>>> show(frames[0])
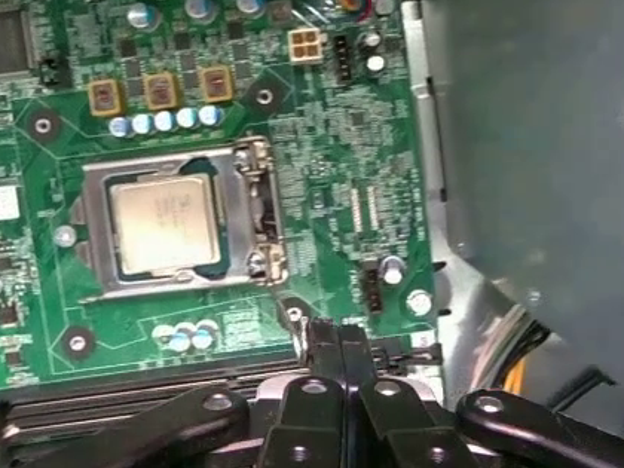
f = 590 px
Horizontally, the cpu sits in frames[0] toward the left.
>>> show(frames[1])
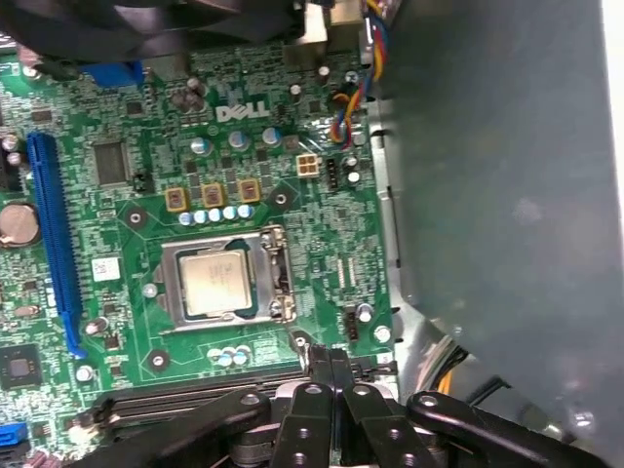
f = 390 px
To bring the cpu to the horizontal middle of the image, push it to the right.
